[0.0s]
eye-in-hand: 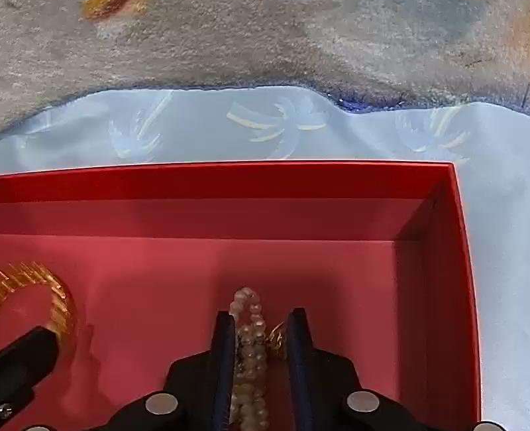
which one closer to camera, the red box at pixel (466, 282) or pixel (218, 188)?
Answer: The red box at pixel (466, 282)
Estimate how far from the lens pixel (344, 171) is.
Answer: 4.8 in
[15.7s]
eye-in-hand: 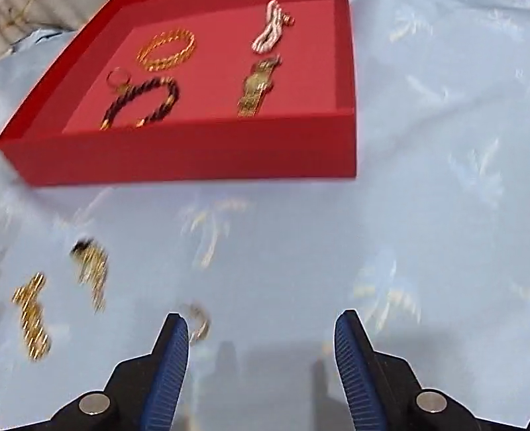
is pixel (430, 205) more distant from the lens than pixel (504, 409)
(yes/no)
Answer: Yes
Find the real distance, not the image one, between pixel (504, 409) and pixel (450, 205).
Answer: 4.4 in
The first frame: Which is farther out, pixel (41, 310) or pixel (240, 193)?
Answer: Pixel (41, 310)
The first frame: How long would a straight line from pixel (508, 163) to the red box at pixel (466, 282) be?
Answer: 3.4 in
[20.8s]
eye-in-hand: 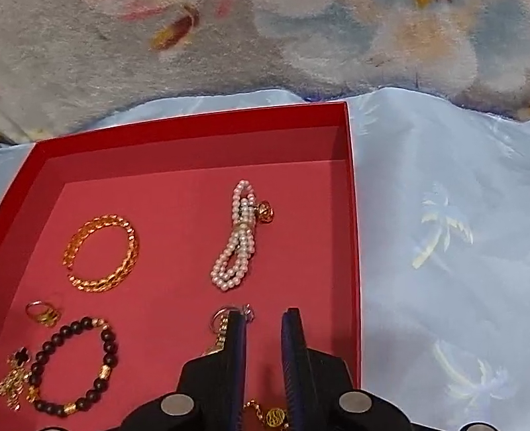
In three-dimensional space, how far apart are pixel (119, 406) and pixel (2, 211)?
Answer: 6.5 in
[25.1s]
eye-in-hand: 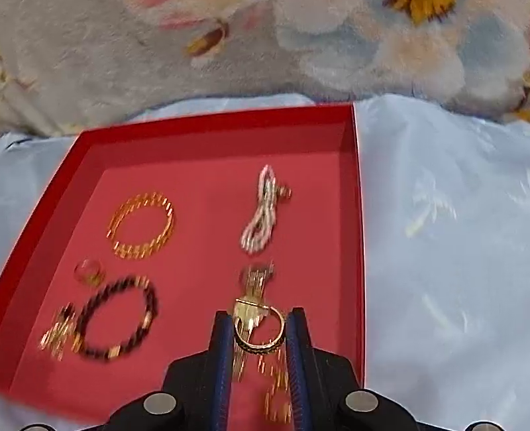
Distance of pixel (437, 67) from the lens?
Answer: 12.8 in
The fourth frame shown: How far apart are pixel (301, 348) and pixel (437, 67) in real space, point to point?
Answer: 12.3 in
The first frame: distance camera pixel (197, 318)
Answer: 6.0 in
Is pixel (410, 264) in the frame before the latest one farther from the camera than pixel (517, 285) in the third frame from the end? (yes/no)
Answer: Yes
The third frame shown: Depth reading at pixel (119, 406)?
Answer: 7.7 in
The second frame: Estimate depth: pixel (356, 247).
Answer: 7.7 in
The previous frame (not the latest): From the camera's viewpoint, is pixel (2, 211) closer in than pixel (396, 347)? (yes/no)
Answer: No
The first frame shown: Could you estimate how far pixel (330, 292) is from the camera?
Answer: 5.8 in
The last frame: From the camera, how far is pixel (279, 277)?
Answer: 10.5 in
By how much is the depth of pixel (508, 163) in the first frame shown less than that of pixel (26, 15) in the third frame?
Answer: 5.7 in
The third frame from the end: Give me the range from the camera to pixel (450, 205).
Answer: 8.0 in
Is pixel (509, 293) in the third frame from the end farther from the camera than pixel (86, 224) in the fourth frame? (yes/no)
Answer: No
